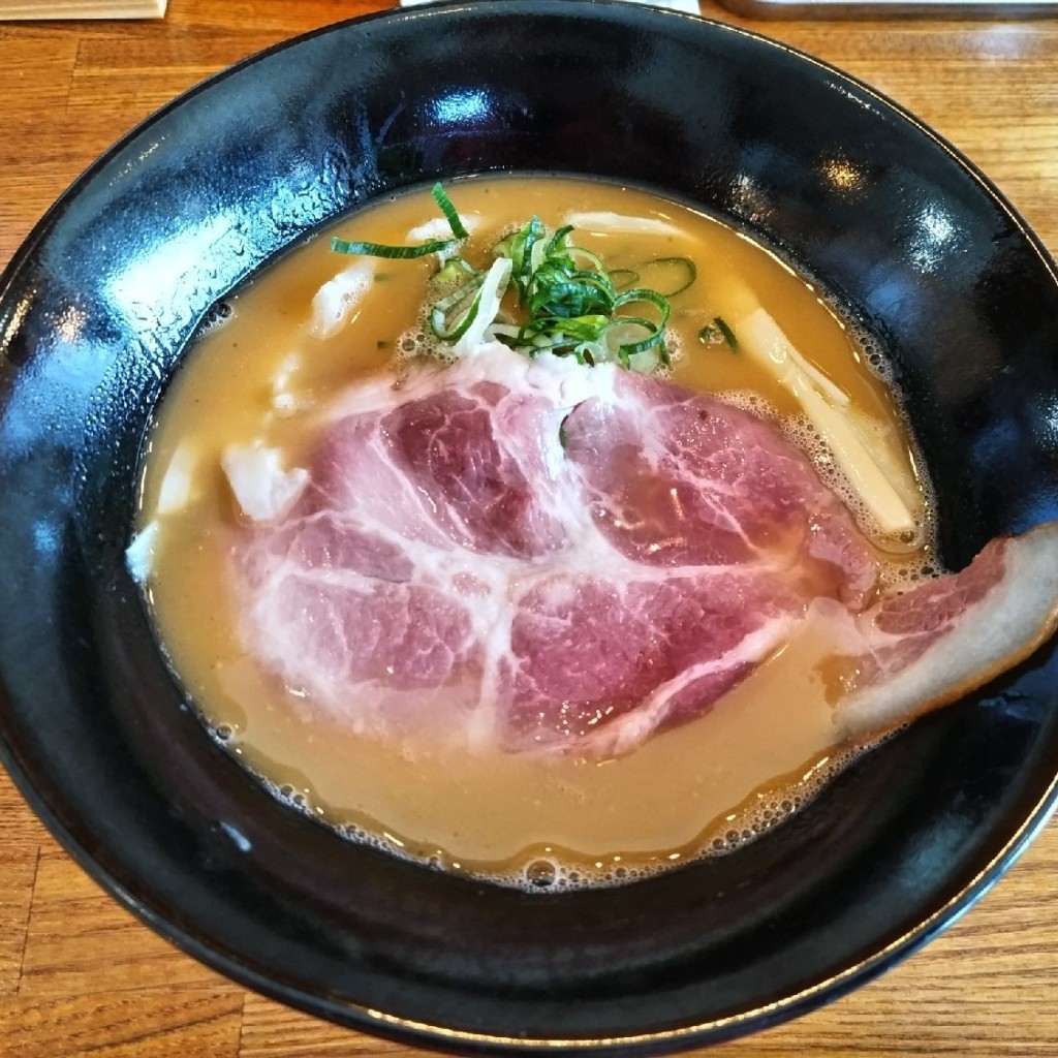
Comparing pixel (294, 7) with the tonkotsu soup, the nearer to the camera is the tonkotsu soup.
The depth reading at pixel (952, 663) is 25.5 centimetres.
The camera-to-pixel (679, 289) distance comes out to 31.3 centimetres.
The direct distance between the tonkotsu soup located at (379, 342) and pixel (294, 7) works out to 10.5 centimetres.
